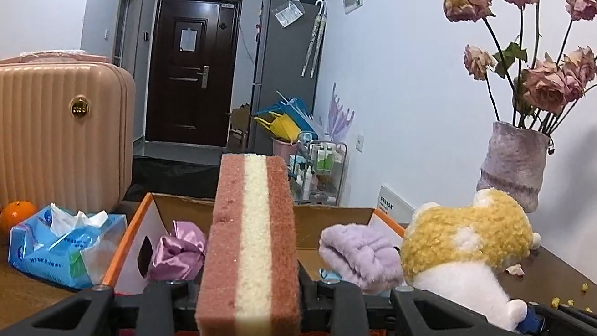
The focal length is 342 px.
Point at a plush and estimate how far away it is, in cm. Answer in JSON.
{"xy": [465, 242], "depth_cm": 17.5}
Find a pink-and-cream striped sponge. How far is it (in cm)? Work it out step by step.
Position in the image: (250, 242)
Opposite edges: (205, 257), (297, 257)
Size in the image = 297 − 205 = 92 px
Actual size ≈ 3.0 cm
Depth = focal length × actual size ÷ size in the image = 342 × 3.0 ÷ 92 = 11.2 cm
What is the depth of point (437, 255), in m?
0.178
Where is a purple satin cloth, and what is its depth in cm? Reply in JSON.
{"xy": [180, 247], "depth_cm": 32.8}
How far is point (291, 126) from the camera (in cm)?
262.5
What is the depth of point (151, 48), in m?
4.371
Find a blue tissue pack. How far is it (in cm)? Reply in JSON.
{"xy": [69, 242], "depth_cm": 33.3}
